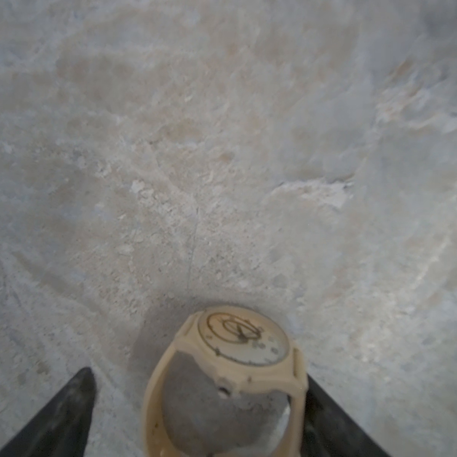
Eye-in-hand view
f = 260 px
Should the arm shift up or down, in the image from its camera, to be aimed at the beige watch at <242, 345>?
Up from the camera's view.

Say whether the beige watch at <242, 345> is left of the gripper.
No.

